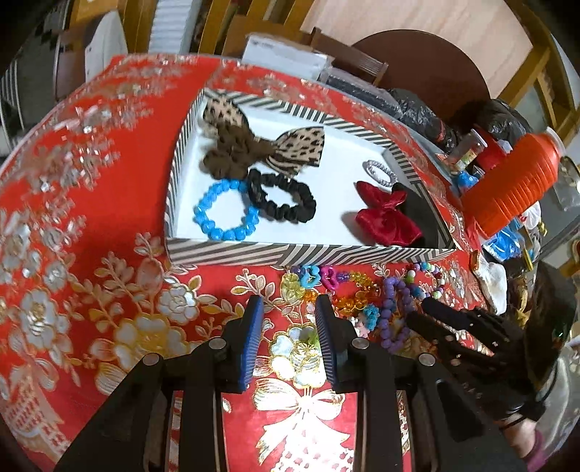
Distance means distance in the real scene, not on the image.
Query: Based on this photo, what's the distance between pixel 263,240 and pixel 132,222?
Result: approximately 4.4 inches
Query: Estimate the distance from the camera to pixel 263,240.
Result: approximately 7.1 inches
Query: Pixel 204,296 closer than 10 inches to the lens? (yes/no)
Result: yes
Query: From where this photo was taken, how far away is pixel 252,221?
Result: approximately 7.0 inches
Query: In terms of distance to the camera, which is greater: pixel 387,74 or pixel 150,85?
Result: pixel 387,74
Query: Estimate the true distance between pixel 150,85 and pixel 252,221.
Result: approximately 13.5 inches
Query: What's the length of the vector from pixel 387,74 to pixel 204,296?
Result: approximately 50.9 inches
